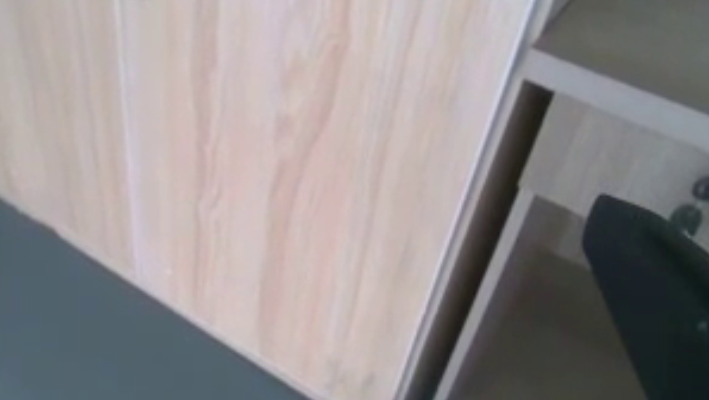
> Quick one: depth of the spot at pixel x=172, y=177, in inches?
36 inches
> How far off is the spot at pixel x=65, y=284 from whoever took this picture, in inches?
45 inches
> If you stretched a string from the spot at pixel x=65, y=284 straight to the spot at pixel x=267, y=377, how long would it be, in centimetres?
34 centimetres
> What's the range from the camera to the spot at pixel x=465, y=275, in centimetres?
84 centimetres
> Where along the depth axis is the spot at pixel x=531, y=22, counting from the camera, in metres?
0.62 metres
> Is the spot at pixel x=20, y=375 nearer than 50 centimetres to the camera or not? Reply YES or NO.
NO
